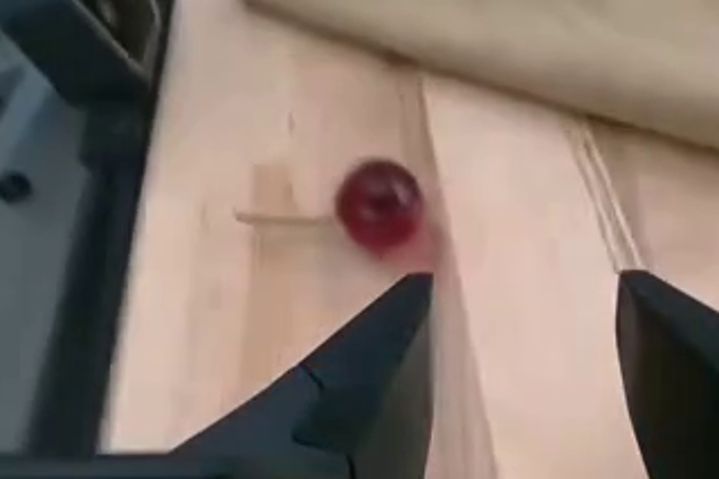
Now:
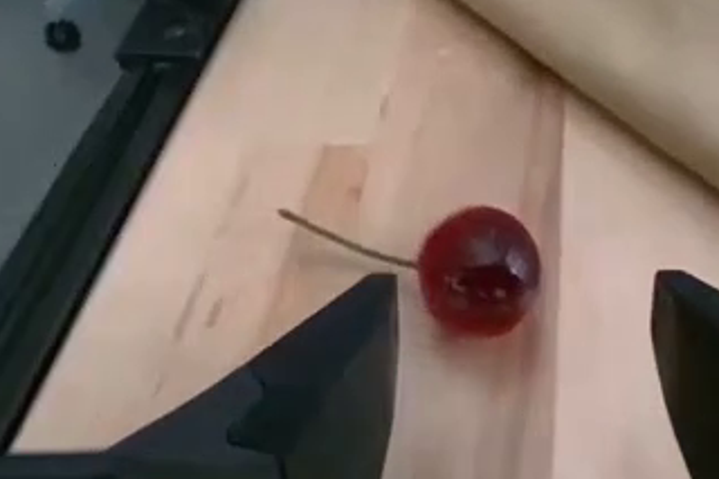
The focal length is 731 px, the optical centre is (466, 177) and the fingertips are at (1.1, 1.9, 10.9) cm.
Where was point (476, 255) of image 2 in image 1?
[372, 193]
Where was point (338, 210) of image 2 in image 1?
[279, 204]
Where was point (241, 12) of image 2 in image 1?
[164, 92]
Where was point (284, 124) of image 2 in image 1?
[220, 161]
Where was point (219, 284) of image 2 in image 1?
[210, 277]
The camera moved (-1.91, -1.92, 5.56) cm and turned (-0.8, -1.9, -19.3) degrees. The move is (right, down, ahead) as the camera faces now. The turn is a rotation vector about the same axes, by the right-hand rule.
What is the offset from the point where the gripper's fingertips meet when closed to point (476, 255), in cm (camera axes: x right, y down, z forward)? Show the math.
In image 1: (372, 193)
Lens distortion: small
Corrected for the turn = (372, 193) rotated by (0.8, 1.9, 19.3) degrees = (398, 155)
Parallax in y = 155 - 255 = -100 px
Pixels from centre = 155 - 177 = -22 px
Depth = (focal length · move down - pixels from centre · move ahead) / parallax = (731 · (-1.92) - (-22) · 5.56) / (-100) = (-1403.52 - (-122.32)) / (-100) = -1281.2 / (-100) = 12.8 cm
Right of the camera = (x - centre x) · depth / focal length = (476 - 466) · 12.8 / 731 = 0.2 cm
Down from the camera = (y - centre y) · depth / focal length = (255 - 177) · 12.8 / 731 = 1.4 cm
From the fingertips = (right, down, depth) - fingertips = (0.2, 1.4, 12.8) - (1.1, 1.9, 10.9) = (-0.9, -0.5, 1.9) cm
Is that point where the fingertips would close? no
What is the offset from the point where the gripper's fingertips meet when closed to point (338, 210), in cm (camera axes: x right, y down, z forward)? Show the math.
In image 1: (279, 204)
Lens distortion: small
Corrected for the turn = (279, 204) rotated by (0.8, 1.9, 19.3) degrees = (307, 135)
Parallax in y = 135 - 210 = -75 px
Pixels from centre = 135 - 177 = -42 px
Depth = (focal length · move down - pixels from centre · move ahead) / parallax = (731 · (-1.92) - (-42) · 5.56) / (-75) = (-1403.52 - (-233.52)) / (-75) = -1170 / (-75) = 15.6 cm
Right of the camera = (x - centre x) · depth / focal length = (338 - 466) · 15.6 / 731 = -2.7 cm
Down from the camera = (y - centre y) · depth / focal length = (210 - 177) · 15.6 / 731 = 0.7 cm
From the fingertips = (right, down, depth) - fingertips = (-2.7, 0.7, 15.6) - (1.1, 1.9, 10.9) = (-3.8, -1.2, 4.7) cm
Is that point where the fingertips would close? no
